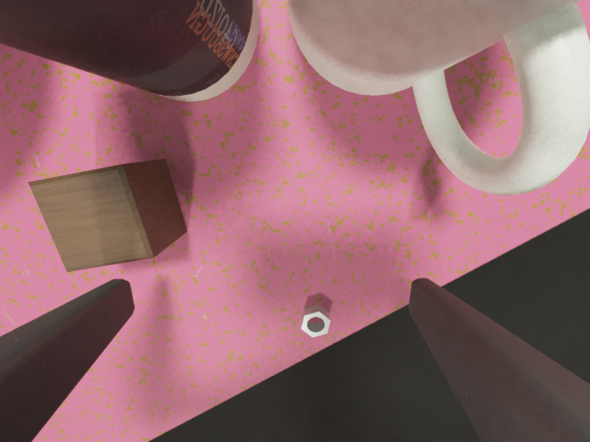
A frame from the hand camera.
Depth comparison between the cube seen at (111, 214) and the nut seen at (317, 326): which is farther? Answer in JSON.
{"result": "nut"}
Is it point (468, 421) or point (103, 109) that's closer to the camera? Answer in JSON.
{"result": "point (103, 109)"}
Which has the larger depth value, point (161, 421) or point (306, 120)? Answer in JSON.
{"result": "point (161, 421)"}
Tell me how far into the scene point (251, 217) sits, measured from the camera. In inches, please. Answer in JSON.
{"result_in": 5.1}
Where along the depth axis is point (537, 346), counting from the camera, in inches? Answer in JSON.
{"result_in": 16.9}
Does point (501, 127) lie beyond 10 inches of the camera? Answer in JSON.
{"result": false}
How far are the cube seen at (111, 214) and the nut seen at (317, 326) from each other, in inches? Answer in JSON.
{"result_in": 4.0}
